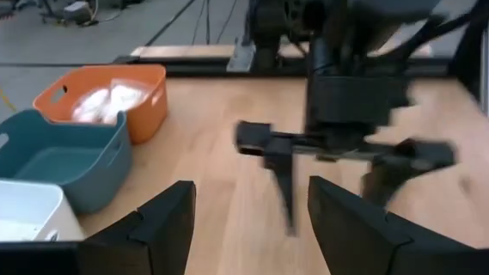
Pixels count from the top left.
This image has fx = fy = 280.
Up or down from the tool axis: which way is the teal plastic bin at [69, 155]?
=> down
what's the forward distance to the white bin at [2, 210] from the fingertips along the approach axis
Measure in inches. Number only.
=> 8.0
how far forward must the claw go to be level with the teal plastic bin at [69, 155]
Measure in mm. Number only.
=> 322
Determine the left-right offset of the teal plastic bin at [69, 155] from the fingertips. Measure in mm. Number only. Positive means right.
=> -268
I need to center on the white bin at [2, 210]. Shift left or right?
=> left
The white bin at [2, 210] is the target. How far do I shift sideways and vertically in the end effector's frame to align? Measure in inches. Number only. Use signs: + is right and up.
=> -11.7, -6.1
